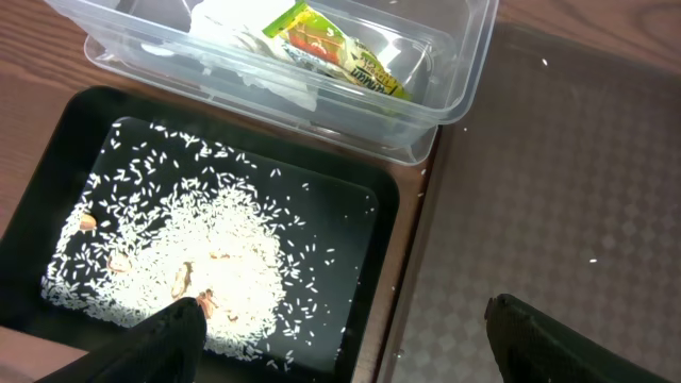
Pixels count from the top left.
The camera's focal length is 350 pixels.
Depth-wise, along the approach, the black tray @ [358, 187] lies in front of the fingers by twenty-one centimetres.
From the hand's current position, the black tray @ [358, 187] is to the right.
